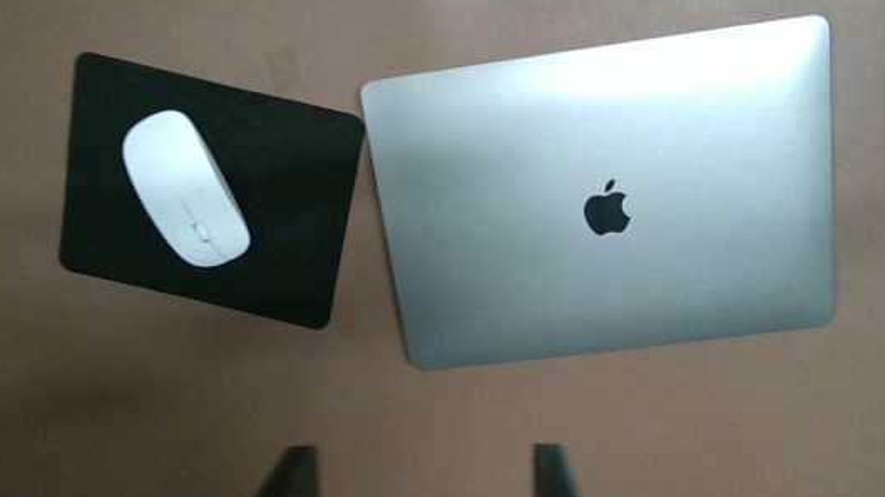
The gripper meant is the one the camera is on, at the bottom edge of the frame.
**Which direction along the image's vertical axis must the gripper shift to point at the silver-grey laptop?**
up

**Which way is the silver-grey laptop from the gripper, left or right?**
right

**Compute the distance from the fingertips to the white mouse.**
approximately 34.3 centimeters

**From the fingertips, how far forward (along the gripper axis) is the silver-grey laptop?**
approximately 28.2 centimeters

